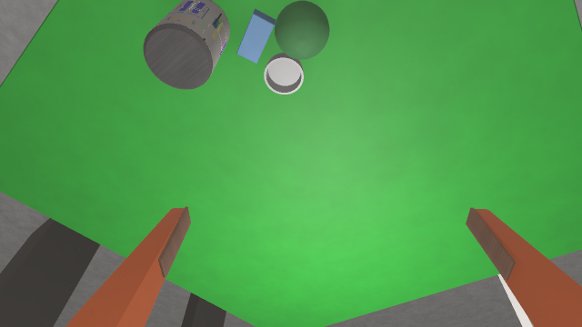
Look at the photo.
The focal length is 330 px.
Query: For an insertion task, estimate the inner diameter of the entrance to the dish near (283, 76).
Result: 49 millimetres
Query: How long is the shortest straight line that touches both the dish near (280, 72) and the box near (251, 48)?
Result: 13 millimetres
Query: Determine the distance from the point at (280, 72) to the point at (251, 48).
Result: 58 millimetres
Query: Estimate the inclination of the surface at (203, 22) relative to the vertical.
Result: 0 deg
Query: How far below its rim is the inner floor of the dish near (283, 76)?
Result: 18 millimetres
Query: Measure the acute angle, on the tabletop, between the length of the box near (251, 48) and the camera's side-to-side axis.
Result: 63 deg
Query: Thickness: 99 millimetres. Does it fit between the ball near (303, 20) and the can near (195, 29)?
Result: no
